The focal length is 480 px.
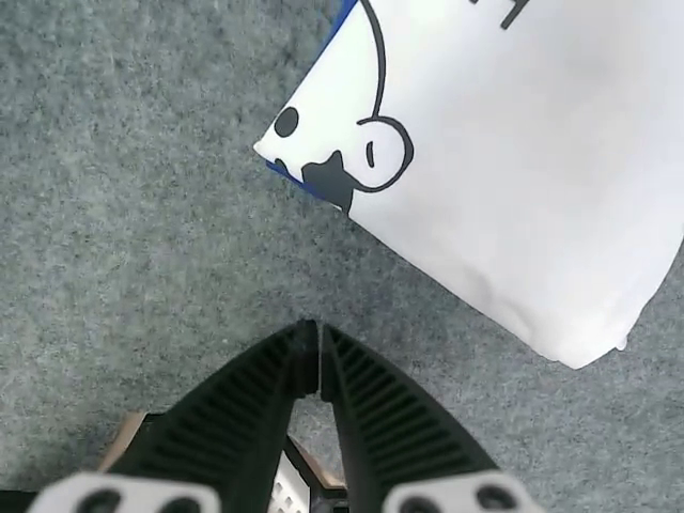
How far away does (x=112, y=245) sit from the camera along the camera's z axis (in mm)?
229

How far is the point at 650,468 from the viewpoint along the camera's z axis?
28.6 cm

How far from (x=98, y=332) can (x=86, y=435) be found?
0.207 ft

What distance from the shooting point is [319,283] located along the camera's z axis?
0.240 metres

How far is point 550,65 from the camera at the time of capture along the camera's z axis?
0.557 ft

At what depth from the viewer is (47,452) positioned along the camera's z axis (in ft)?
0.859

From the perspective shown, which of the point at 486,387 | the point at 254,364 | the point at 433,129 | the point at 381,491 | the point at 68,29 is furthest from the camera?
the point at 486,387

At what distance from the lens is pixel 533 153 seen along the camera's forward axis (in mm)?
176

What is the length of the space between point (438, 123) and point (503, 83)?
0.086 feet

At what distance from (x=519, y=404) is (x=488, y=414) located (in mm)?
18

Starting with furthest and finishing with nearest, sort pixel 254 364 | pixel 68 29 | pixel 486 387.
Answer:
pixel 486 387 > pixel 68 29 > pixel 254 364

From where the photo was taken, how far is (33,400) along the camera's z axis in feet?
0.827

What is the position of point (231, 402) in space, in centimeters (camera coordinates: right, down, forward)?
(-2.5, 3.0, 9.8)

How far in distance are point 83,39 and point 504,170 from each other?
0.180 meters

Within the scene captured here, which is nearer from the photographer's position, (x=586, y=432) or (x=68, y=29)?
(x=68, y=29)

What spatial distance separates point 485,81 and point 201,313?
16.8 centimetres

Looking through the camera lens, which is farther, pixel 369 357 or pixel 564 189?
pixel 564 189

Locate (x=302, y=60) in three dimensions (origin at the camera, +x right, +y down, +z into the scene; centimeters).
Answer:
(-2.2, -8.5, 20.9)

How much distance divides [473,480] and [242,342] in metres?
0.188

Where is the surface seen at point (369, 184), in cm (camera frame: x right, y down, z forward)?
(0.6, -2.8, 18.2)

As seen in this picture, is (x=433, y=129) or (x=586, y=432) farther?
(x=586, y=432)

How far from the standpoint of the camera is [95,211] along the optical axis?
0.734 feet

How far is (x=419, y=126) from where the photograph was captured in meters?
0.176
